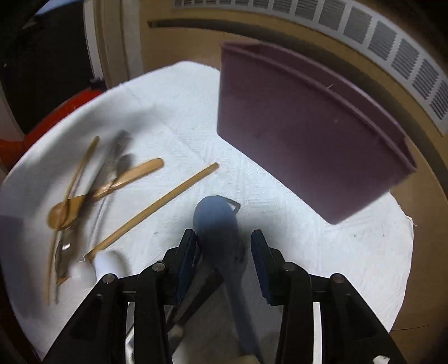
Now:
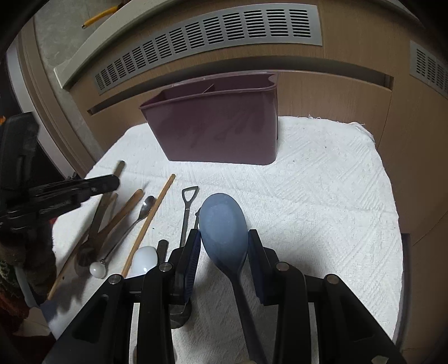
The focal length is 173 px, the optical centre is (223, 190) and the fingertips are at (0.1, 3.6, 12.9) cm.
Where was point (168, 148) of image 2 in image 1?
[226, 117]
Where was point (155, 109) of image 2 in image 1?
[238, 58]
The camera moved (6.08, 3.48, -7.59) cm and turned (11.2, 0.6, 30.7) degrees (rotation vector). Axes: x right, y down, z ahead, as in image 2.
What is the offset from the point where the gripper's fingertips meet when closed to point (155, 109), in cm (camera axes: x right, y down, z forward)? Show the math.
Same point in image 1: (238, 58)
Lens distortion: too large to triangulate
Estimated depth ≈ 19.8 cm
Right of the camera ≈ -9.0 cm
Down from the camera ≈ -10.7 cm
Offset = (right, down, depth) − fingertips = (-9.0, -10.7, 19.8) − (0.1, 3.6, 12.9) = (-9.1, -14.3, 6.9) cm
Would closing now pinch that exact spot? no
